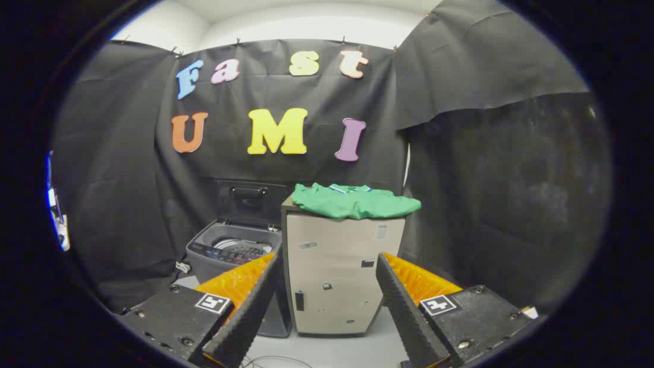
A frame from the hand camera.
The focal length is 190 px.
camera-to-pixel (308, 168) distance: 114.6 centimeters
sensor-to-pixel (267, 144) distance: 108.5 centimeters
camera-to-pixel (342, 77) distance: 104.0 centimeters
farther from viewpoint pixel (401, 294) vs pixel (226, 188): Pixel (226, 188)
range to pixel (259, 149): 108.7 centimeters
pixel (339, 80) camera distance: 104.0 centimeters
